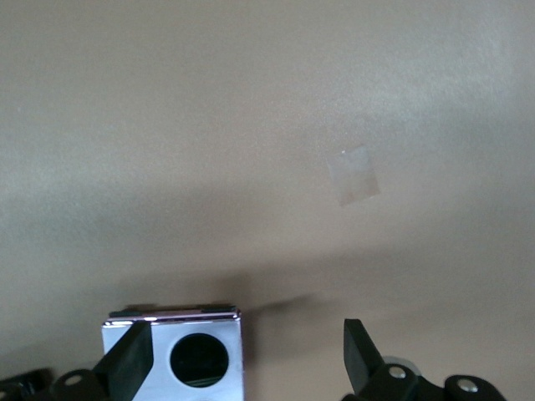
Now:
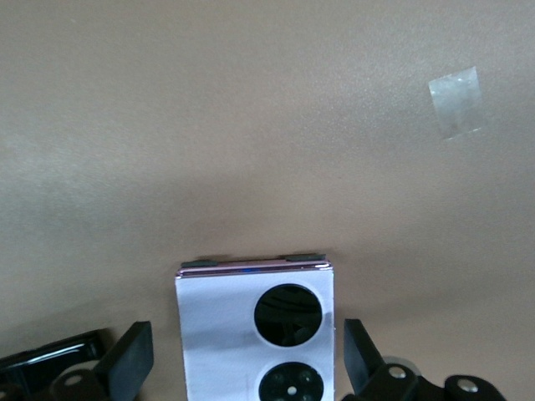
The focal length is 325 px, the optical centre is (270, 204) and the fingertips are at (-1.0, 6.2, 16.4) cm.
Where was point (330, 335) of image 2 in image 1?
[238, 377]
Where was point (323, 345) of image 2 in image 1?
[232, 386]
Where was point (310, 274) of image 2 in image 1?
[218, 324]
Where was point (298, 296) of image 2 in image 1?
[206, 345]
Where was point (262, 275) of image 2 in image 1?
[177, 324]
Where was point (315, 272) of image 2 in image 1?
[223, 323]
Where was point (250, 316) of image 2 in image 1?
[166, 361]
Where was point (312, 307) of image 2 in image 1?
[219, 354]
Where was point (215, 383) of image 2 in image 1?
out of view
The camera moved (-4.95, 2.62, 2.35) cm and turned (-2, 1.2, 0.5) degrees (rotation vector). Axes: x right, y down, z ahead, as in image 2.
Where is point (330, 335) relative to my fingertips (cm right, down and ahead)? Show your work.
Match in image 1: (238, 377)
Lens distortion: small
Without the rotation = (238, 377) rotated by (2, -1.2, -0.5) degrees = (233, 363)
Shift in x = 233 - 330 = -97 px
Pixels from centre = 233 - 270 = -37 px
Depth = (focal length * move right - pixels from centre * move ahead) / shift = (325 * (-4.95) - (-37) * 2.35) / (-97) = (-1608.75 - (-86.95)) / (-97) = -1521.8 / (-97) = 15.7 cm
Right of the camera = (x - centre x) * depth / focal length = (330 - 270) * 15.7 / 325 = 2.9 cm
Down from the camera = (y - centre y) * depth / focal length = (335 - 204) * 15.7 / 325 = 6.3 cm
From the fingertips = (right, down, depth) - fingertips = (2.9, 6.3, 15.7) - (-1.0, 6.2, 16.4) = (3.9, 0.1, -0.7) cm
Would the fingertips close on that exact spot? maybe
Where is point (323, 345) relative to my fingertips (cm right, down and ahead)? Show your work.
Match in image 1: (232, 386)
Lens distortion: small
Without the rotation = (232, 386) rotated by (2, -1.2, -0.5) degrees = (227, 372)
Shift in x = 227 - 323 = -96 px
Pixels from centre = 227 - 270 = -43 px
Depth = (focal length * move right - pixels from centre * move ahead) / shift = (325 * (-4.95) - (-43) * 2.35) / (-96) = (-1608.75 - (-101.05)) / (-96) = -1507.7 / (-96) = 15.7 cm
Right of the camera = (x - centre x) * depth / focal length = (323 - 270) * 15.7 / 325 = 2.6 cm
Down from the camera = (y - centre y) * depth / focal length = (345 - 204) * 15.7 / 325 = 6.8 cm
From the fingertips = (right, down, depth) - fingertips = (2.6, 6.8, 15.7) - (-1.0, 6.2, 16.4) = (3.6, 0.6, -0.7) cm
Would the fingertips close on that exact spot? maybe
